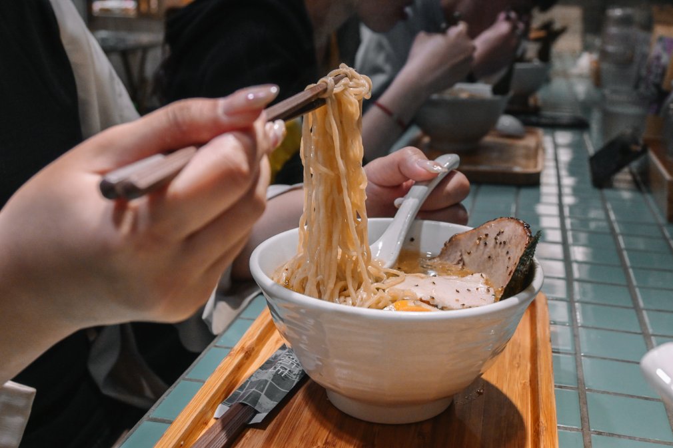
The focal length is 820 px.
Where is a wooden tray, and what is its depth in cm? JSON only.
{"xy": [498, 158], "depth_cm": 114.6}
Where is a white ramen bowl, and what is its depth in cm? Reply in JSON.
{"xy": [388, 339], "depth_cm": 48.0}
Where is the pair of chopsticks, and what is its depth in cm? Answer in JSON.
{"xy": [178, 159], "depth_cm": 40.2}
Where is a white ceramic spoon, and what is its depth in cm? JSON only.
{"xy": [408, 214], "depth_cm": 65.4}
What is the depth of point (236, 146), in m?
0.41
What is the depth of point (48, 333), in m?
0.46
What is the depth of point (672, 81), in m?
1.10
